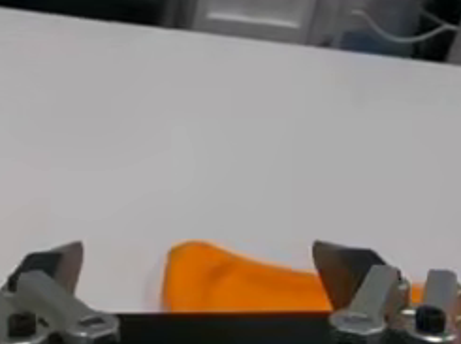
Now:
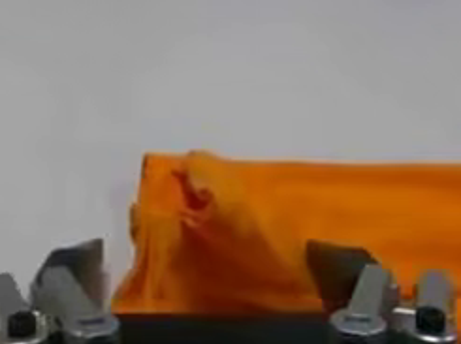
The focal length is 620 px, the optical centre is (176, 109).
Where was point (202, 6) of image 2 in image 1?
[246, 190]
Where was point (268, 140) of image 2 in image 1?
out of view
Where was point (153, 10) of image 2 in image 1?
[174, 191]
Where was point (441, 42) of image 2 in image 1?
out of view
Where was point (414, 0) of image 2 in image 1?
out of view
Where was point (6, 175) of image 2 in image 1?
out of view
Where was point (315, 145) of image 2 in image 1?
out of view
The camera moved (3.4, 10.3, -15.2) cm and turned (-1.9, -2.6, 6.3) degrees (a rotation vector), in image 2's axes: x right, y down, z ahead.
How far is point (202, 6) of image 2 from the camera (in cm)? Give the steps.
In image 1: (246, 190)
Lens distortion: small
Corrected for the turn = (246, 190) rotated by (1.9, 2.6, -6.3) degrees = (282, 160)
Disparity in y = 160 - 6 = 154 px
Pixels from centre = 160 - 109 = 51 px
Depth = (focal length * move down - pixels from centre * move ahead) / disparity = (620 * 10.3 - 51 * (-15.2)) / 154 = (6386 - (-775.2)) / 154 = 7161.2 / 154 = 46.5 cm
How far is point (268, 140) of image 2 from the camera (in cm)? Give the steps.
In image 1: out of view, so can't triangulate
Estimated depth ≈ 31.2 cm
